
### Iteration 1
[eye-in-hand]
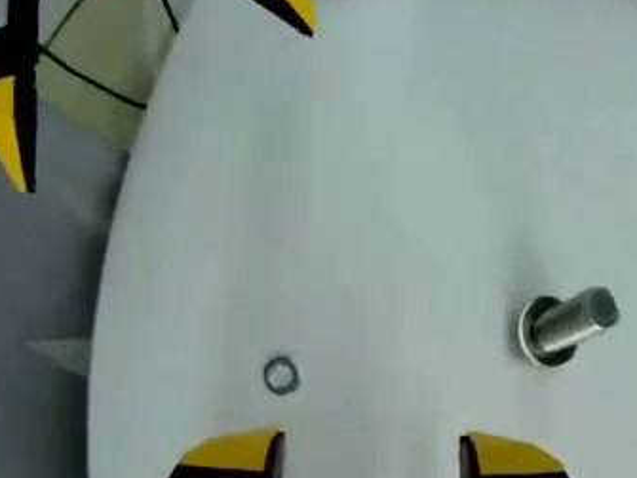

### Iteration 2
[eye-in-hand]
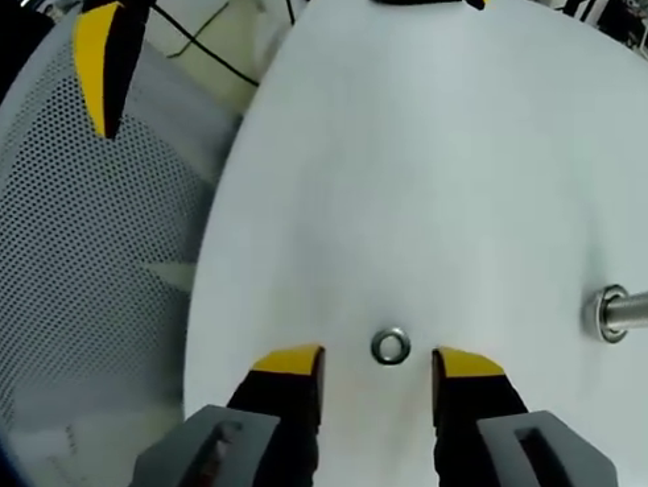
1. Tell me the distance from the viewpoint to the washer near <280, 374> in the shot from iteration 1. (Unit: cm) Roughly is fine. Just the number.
19
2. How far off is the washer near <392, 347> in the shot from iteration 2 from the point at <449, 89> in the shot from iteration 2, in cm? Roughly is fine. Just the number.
17
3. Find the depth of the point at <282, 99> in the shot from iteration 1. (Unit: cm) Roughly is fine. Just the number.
26
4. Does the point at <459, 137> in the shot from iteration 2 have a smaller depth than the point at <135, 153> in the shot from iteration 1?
Yes
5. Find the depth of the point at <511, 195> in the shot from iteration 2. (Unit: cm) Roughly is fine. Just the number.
13
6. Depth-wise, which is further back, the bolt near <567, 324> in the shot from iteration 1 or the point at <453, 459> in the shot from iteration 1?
point at <453, 459> in the shot from iteration 1
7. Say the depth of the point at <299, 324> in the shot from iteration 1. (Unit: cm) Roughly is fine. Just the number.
20
